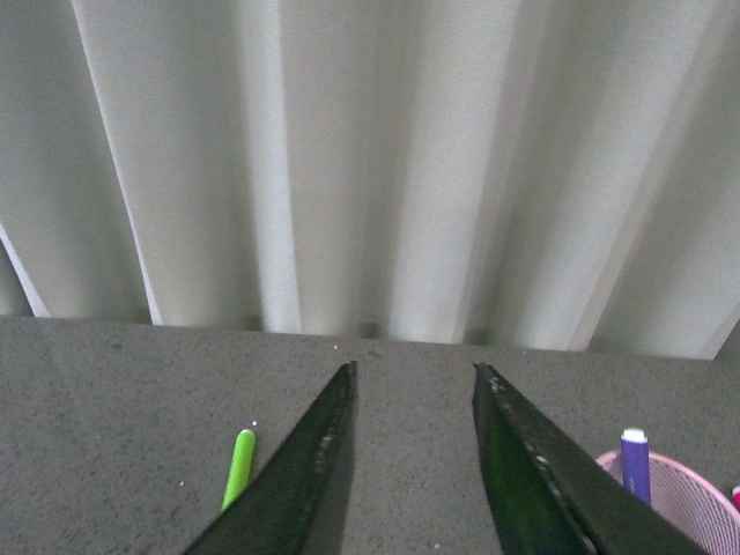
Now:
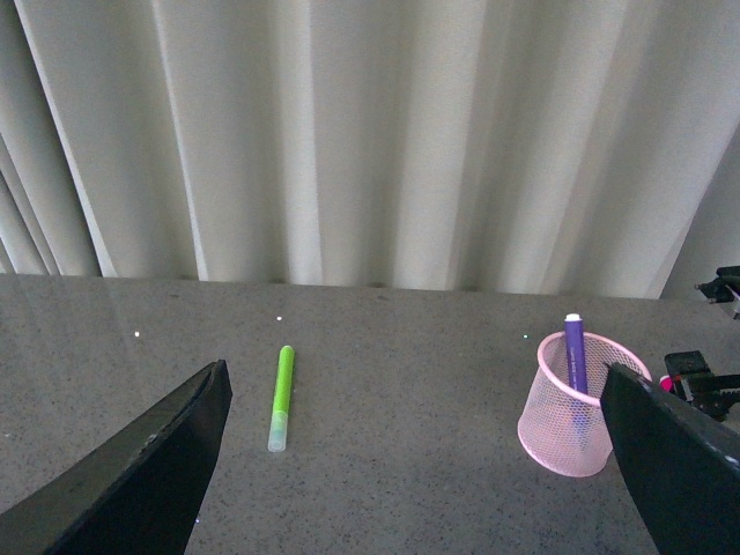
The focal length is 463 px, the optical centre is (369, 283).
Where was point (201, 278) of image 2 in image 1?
[154, 321]
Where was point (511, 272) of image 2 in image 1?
[534, 323]
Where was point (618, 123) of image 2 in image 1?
[681, 146]
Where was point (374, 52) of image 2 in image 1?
[366, 48]
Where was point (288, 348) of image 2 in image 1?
[247, 434]
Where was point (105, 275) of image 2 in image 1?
[36, 315]
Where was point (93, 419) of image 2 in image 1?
out of view
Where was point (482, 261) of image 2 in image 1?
[498, 307]
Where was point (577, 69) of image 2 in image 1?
[639, 77]
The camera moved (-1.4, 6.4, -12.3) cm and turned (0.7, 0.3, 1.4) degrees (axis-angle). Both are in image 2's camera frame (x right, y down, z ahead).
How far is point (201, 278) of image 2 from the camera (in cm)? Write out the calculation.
In image 1: (154, 321)
Lens distortion: small
Corrected for the turn = (154, 321) rotated by (-0.7, -0.3, -1.4) degrees = (152, 332)
Disparity in y = 332 − 278 = 54 px
Pixels from centre = 332 − 283 = 49 px
Depth = (focal length × move down − pixels from centre × move ahead) / disparity = (463 × 6.4 − 49 × (-12.3)) / 54 = (2963.2 − (-602.7)) / 54 = 3565.9 / 54 = 66.0 cm
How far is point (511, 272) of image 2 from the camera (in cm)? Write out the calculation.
In image 1: (534, 323)
Lens distortion: small
Corrected for the turn = (534, 323) rotated by (-0.7, -0.3, -1.4) degrees = (532, 325)
Disparity in y = 325 − 272 = 53 px
Pixels from centre = 325 − 283 = 42 px
Depth = (focal length × move down − pixels from centre × move ahead) / disparity = (463 × 6.4 − 42 × (-12.3)) / 53 = (2963.2 − (-516.6)) / 53 = 3479.8 / 53 = 65.7 cm
